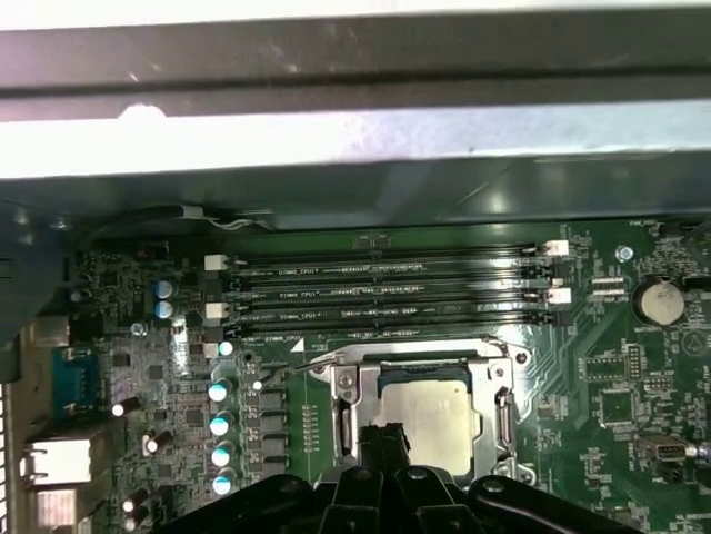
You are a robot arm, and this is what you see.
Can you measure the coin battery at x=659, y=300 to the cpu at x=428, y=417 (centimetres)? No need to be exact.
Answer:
12
